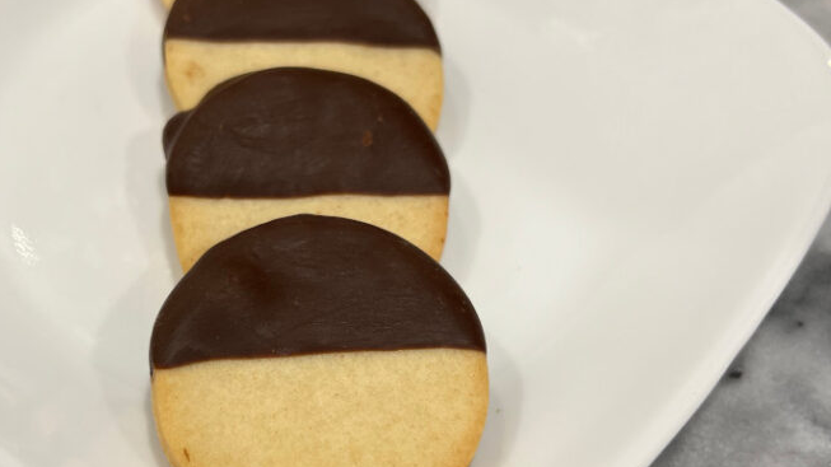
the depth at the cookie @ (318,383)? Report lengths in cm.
28.9
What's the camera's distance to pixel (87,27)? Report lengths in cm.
38.5
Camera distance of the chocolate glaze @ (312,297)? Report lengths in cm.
29.6
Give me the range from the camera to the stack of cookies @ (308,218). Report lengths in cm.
30.6
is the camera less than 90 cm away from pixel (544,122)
yes
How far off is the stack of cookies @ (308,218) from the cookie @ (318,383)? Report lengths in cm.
3.5
